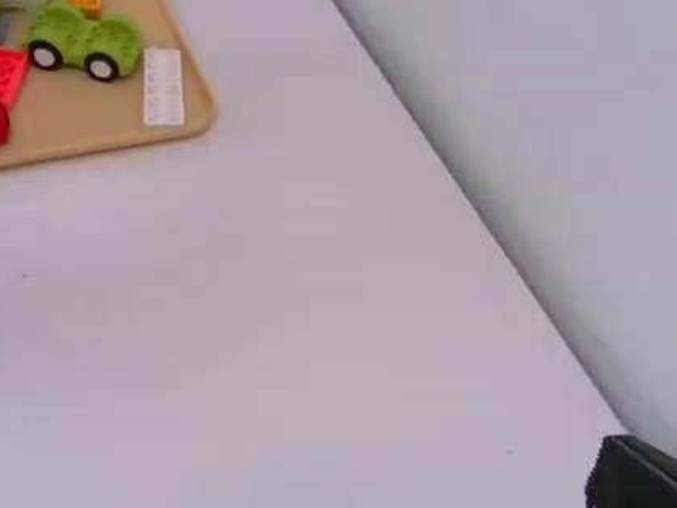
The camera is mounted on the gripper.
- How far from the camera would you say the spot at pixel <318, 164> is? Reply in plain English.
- That's 530 mm.
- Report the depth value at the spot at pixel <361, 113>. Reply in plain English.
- About 580 mm.
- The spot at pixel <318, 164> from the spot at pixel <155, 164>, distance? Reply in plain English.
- It's about 132 mm.
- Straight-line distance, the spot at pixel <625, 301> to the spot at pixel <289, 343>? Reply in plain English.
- Approximately 234 mm.
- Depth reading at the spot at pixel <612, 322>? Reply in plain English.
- 471 mm from the camera.
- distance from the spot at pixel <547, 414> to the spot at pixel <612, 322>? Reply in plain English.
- Just about 86 mm.
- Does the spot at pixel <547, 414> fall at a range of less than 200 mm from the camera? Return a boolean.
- False
